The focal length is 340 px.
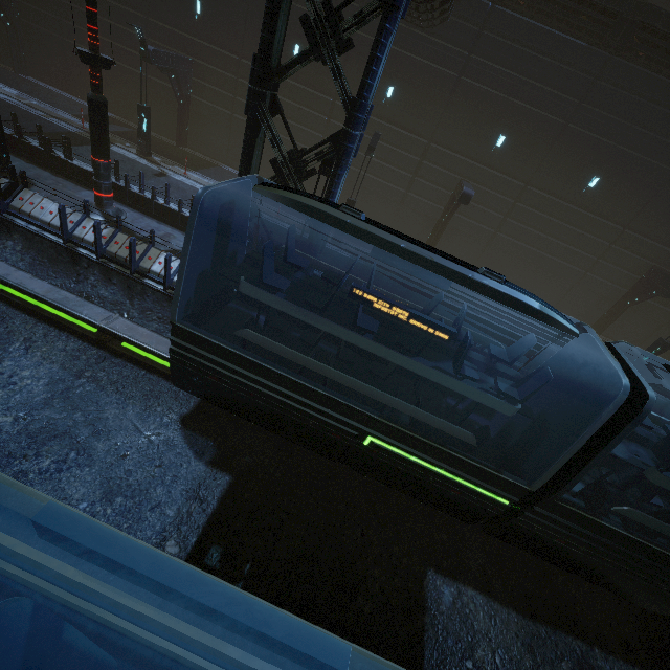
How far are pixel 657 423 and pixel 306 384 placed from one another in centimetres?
825

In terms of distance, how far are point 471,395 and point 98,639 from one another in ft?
19.9

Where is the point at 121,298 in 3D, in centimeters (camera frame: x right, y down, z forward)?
(-678, -115, 1066)

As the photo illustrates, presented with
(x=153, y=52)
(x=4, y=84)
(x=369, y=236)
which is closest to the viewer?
(x=369, y=236)

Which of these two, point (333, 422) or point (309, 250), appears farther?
point (309, 250)

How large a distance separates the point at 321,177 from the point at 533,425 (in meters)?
19.6

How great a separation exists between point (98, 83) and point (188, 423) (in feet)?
35.9

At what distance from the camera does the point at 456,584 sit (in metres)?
7.88

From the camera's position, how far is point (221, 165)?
22.3m

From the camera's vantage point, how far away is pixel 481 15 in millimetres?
15891

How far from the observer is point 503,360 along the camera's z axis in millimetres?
7230

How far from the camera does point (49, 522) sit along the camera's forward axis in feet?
6.10

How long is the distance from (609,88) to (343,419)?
20834 mm

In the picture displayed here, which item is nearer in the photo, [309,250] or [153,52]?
[309,250]

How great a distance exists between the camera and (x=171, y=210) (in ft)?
44.7

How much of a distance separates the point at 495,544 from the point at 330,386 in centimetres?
651

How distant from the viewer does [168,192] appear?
14156 mm

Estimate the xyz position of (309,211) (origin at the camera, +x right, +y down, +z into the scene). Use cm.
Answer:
(-46, -220, 599)

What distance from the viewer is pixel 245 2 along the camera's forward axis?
17984mm

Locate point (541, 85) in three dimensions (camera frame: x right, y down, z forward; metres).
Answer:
(10.27, -12.40, 16.64)

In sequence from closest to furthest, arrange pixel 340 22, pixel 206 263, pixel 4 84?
pixel 206 263 < pixel 340 22 < pixel 4 84

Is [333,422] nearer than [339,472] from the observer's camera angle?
Yes

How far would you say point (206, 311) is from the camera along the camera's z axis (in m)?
8.25
